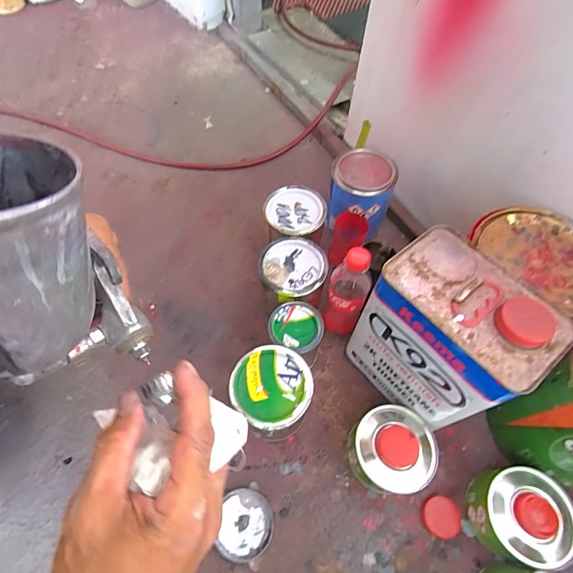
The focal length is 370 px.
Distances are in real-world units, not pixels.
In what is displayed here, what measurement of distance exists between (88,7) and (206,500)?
154.9 cm

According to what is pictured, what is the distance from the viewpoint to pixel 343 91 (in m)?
0.905

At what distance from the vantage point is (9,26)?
1.177m

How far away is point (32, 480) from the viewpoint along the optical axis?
1.609 feet

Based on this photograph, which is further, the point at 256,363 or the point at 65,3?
the point at 65,3

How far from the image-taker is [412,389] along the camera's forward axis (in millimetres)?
468

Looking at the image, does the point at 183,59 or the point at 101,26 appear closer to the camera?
the point at 183,59

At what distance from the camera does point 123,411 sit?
0.762 feet

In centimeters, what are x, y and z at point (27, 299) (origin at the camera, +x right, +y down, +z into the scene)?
(-10.7, 0.5, 14.8)

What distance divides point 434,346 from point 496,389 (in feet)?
0.208

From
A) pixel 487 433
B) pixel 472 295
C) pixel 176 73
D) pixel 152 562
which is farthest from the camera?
pixel 176 73

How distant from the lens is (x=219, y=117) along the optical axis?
889 millimetres

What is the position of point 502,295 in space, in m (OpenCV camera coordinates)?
(0.214, 0.008, 0.375)

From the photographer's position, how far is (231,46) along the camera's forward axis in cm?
104.9

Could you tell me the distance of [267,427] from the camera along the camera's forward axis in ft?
1.429

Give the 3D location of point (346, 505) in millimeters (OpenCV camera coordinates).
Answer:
(80, 291, 500)

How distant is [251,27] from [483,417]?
1.146 meters

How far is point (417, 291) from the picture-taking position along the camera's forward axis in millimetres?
377

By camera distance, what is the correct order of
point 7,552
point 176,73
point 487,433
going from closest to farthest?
point 7,552
point 487,433
point 176,73

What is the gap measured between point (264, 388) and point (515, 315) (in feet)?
0.933

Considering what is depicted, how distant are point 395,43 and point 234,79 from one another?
1.738ft

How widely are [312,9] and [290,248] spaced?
105.0cm

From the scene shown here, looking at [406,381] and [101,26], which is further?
[101,26]
